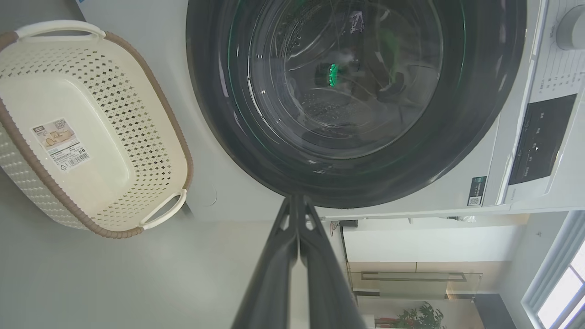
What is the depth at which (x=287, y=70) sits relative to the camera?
1.348ft

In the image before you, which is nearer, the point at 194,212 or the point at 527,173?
the point at 527,173

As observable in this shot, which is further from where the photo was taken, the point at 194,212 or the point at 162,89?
the point at 194,212

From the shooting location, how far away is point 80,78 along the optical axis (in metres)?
0.345

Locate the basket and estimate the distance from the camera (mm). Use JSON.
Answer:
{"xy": [137, 114], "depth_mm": 403}

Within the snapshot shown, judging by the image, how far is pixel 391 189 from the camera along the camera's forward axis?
403 mm

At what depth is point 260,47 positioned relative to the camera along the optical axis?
0.382 meters

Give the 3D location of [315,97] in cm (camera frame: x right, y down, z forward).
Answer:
(4.1, -15.3, 42.8)

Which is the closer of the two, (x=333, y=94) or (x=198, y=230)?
(x=333, y=94)

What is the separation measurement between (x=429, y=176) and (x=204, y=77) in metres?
0.407

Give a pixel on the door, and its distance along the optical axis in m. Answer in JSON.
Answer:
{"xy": [348, 92], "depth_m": 0.414}

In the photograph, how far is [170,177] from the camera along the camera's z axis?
449mm

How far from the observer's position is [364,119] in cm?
41.3

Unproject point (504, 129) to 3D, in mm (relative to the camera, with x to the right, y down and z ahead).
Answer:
(350, -80, 360)

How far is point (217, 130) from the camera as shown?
395mm

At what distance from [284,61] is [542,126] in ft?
1.470

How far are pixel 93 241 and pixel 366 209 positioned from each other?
53.6cm

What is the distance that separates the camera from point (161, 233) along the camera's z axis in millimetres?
566

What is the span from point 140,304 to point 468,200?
71.6 cm
